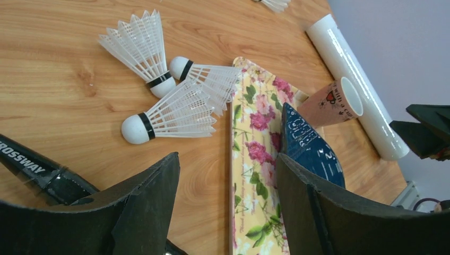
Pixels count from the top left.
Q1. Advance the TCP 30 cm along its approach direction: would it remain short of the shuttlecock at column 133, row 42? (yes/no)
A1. No

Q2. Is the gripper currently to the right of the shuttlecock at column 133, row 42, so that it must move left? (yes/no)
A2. Yes

